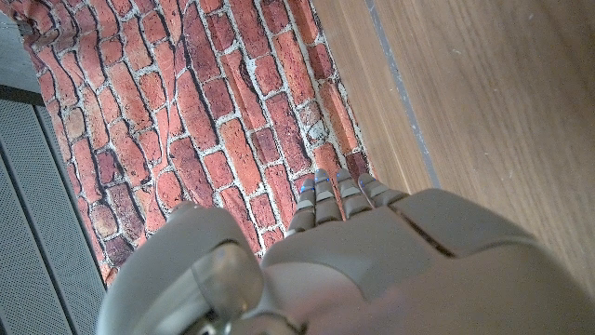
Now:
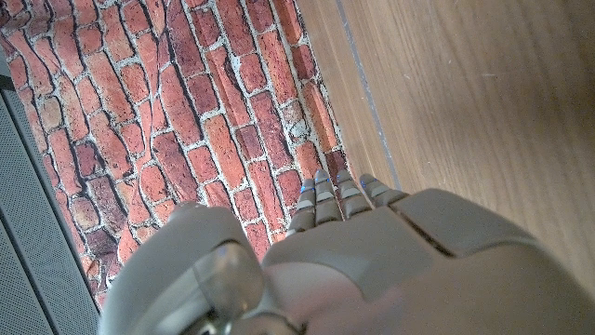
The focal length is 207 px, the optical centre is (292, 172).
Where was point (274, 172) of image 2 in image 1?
[292, 176]
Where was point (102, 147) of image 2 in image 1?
[121, 155]
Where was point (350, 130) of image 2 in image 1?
[374, 129]
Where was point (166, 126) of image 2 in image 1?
[183, 131]
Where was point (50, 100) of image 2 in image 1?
[75, 110]
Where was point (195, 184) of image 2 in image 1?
[211, 190]
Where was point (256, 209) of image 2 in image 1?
[273, 216]
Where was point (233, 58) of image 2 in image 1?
[248, 60]
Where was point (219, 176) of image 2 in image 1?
[235, 181]
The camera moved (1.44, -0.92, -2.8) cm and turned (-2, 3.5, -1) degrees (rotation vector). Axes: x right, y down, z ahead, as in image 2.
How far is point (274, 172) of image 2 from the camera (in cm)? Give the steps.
In image 1: (292, 176)
Lens distortion: small
Without the rotation = (292, 176) rotated by (2, -3.5, 1) degrees = (279, 169)
Shift in x = 279 - 274 = 5 px, too small to triangulate
Depth ≈ 57.1 cm
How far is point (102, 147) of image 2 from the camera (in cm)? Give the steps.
In image 1: (121, 155)
Lens distortion: small
Without the rotation = (121, 155) rotated by (2, -3.5, 1) degrees = (98, 143)
Shift in x = 98 - 102 = -4 px, too small to triangulate
Depth ≈ 60.1 cm
